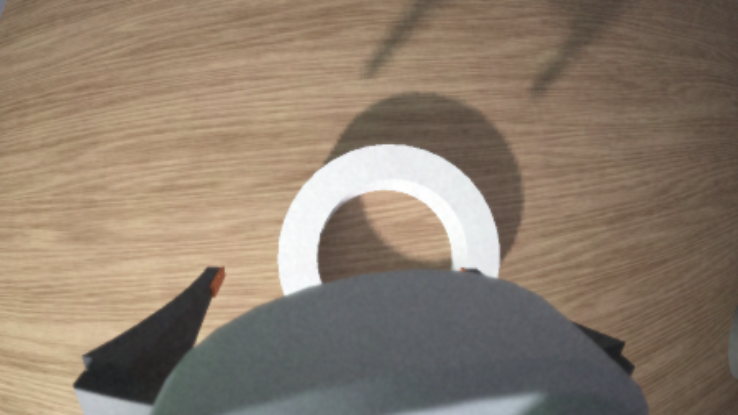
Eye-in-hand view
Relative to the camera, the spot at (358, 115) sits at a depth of 0.222 meters.
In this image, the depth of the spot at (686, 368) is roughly 0.224 meters.
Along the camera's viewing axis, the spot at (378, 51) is 0.232 meters out.
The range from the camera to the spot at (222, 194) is 0.205 meters.
